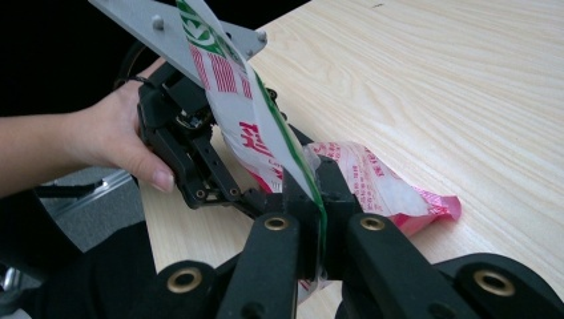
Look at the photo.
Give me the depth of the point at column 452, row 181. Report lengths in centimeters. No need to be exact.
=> ~21 centimeters
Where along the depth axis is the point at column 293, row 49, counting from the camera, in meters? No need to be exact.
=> ~0.39 meters
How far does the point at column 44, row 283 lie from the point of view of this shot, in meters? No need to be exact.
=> ~0.33 meters
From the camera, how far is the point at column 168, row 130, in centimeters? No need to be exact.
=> ~19 centimeters
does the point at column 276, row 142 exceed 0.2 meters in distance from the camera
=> no
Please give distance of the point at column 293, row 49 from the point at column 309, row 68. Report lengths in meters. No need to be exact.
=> ~0.06 meters
